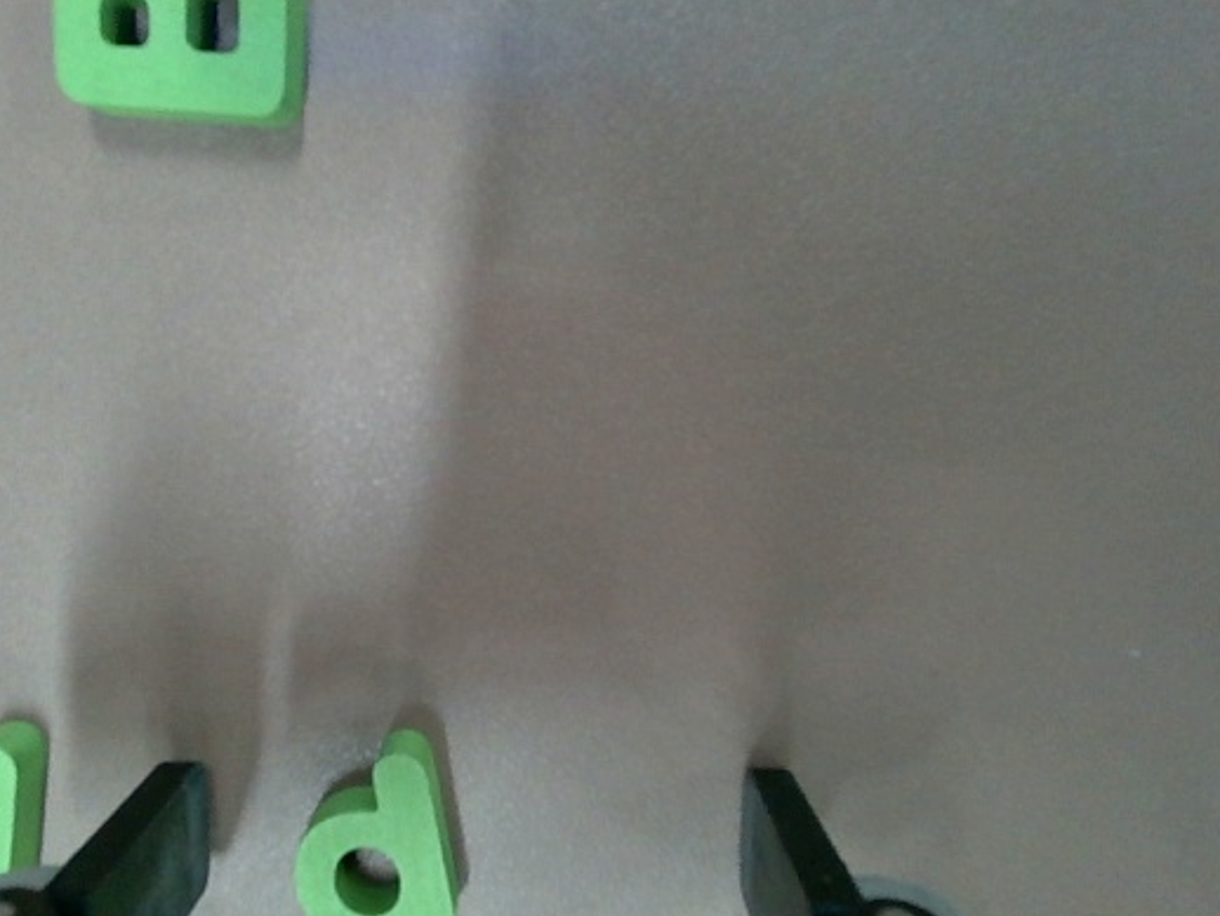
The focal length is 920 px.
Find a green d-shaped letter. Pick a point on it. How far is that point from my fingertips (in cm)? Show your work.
Where the fingertips would meet: at (475, 814), depth ≈ 16.4 cm
Green d-shaped letter: at (380, 848), depth ≈ 14.0 cm
Forward = object depth − fingertip depth = 14.0 − 16.4 = -2.4 cm
Right of the fingertips ≈ -1.3 cm
Down from the fingertips ≈ -0.4 cm
Total distance = √(forward² + right² + down²) = √((-2.4)² + (-1.3)² + (-0.4)²) = 2.8 cm
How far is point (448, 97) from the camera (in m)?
0.126
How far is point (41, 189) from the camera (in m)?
0.131
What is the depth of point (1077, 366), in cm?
12.8
